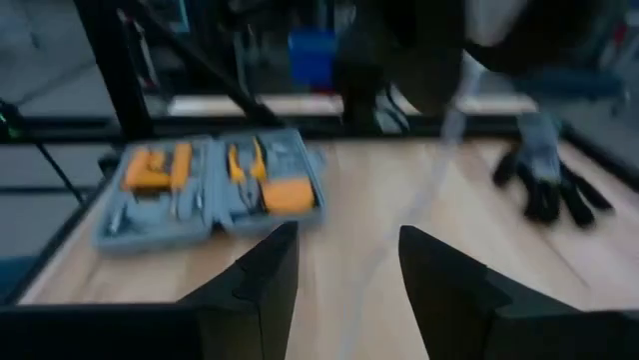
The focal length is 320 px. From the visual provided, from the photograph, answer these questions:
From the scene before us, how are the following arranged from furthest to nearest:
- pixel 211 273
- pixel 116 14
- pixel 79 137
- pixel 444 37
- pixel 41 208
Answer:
1. pixel 41 208
2. pixel 79 137
3. pixel 116 14
4. pixel 211 273
5. pixel 444 37

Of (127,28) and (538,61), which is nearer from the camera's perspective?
(538,61)

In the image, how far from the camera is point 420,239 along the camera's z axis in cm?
9.1

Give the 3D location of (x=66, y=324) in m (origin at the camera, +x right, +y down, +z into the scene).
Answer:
(-0.027, 0.015, 0.034)

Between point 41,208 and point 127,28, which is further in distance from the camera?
point 41,208

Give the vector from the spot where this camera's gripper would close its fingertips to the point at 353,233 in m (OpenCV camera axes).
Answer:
(0.027, 0.040, 0.257)

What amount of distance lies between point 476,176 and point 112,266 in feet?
1.52

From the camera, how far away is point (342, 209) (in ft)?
1.30

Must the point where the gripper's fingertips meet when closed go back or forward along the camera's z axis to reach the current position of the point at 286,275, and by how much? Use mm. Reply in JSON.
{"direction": "back", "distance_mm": 28}

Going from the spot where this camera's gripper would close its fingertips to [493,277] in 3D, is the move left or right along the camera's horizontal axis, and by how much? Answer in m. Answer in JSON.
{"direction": "right", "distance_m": 0.027}

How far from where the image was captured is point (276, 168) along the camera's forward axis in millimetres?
436

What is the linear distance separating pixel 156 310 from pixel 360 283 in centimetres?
29.5

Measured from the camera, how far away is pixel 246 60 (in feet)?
7.51

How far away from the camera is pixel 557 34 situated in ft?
0.27

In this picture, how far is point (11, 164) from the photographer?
1721mm

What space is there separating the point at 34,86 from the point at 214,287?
11.382ft

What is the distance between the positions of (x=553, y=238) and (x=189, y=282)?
1.304ft

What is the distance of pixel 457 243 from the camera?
357 millimetres

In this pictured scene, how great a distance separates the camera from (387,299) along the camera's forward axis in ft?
0.98

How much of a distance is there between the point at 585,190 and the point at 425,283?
45.1cm

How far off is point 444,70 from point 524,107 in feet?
2.27

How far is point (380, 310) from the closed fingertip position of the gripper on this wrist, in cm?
20.9

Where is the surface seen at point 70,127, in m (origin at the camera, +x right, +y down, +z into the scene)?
(-0.412, -0.089, 0.525)

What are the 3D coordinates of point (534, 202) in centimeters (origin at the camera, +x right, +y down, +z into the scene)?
(26.4, 2.6, 39.5)

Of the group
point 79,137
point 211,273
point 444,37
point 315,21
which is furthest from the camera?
point 315,21

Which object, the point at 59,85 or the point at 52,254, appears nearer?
the point at 52,254

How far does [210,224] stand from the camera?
0.34 m
